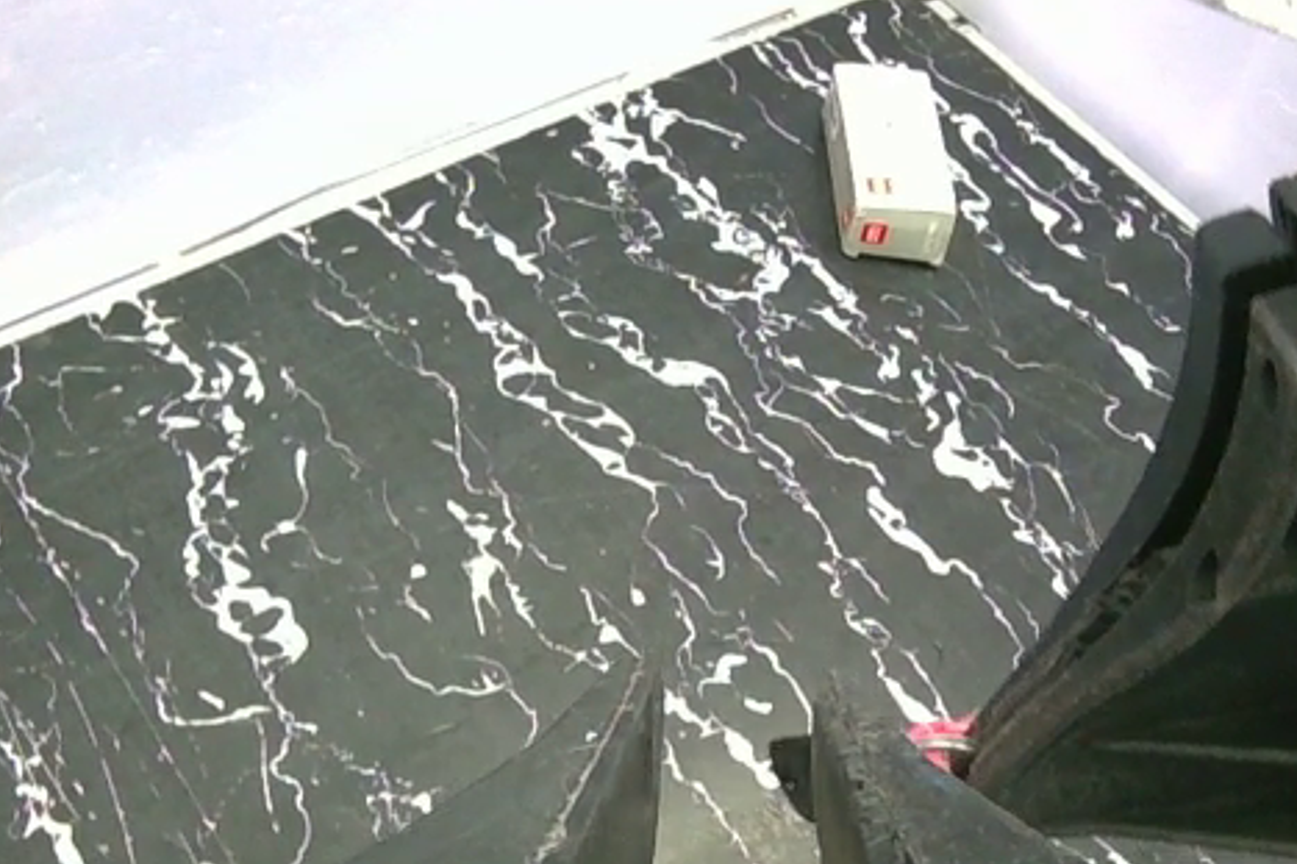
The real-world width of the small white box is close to 6 centimeters.
